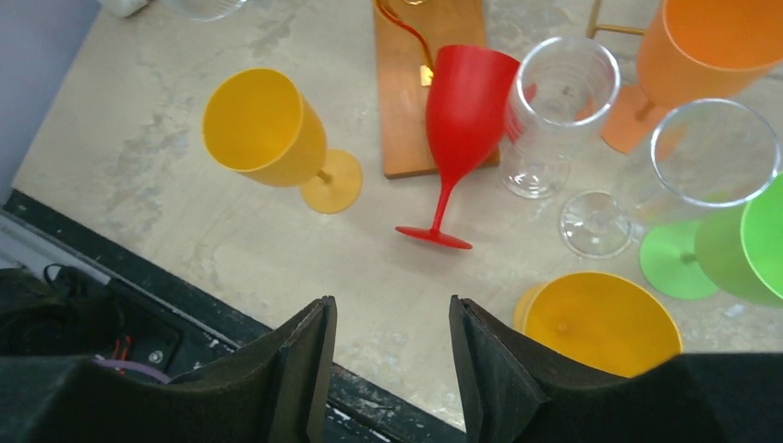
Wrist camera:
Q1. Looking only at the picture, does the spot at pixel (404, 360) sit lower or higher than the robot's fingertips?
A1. lower

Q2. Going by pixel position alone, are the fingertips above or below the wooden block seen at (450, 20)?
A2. below

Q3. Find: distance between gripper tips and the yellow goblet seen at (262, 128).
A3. 26.1 cm

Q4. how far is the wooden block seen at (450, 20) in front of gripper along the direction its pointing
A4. 37.8 cm

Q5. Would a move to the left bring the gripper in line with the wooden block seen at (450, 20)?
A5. no

